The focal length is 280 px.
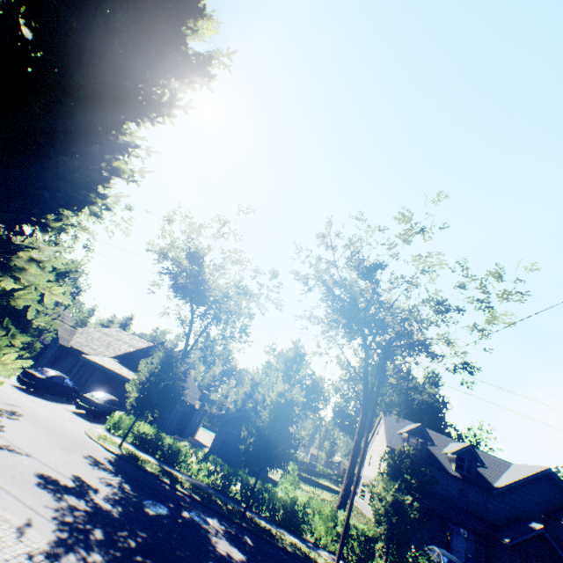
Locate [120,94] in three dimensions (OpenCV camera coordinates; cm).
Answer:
(-359, -416, 626)

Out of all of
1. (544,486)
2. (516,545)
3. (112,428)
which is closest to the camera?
(112,428)

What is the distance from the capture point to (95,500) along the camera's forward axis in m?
9.49

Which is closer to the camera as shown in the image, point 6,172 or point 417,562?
point 6,172

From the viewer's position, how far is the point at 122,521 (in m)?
9.05

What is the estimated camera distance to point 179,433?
102 ft

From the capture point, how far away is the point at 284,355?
64812 mm

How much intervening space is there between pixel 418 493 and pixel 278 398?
27.5ft

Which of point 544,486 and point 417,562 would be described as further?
point 544,486

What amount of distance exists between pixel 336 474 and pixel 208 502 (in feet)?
211

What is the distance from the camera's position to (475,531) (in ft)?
88.2

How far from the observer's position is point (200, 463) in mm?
17812

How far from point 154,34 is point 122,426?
21452 millimetres

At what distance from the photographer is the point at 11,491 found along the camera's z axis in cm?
790

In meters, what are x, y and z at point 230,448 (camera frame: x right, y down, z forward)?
(-4.82, 15.89, 26.83)

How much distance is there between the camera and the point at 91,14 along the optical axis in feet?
17.9

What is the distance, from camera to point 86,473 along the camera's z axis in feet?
36.8

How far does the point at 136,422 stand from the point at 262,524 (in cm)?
941

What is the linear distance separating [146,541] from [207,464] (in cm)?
1096

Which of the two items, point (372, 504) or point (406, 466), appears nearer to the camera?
point (372, 504)

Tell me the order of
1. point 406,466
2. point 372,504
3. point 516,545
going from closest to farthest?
point 372,504 → point 406,466 → point 516,545

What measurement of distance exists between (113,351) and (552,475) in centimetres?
4894

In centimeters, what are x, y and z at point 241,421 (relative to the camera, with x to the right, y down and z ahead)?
(-396, 1389, 2788)
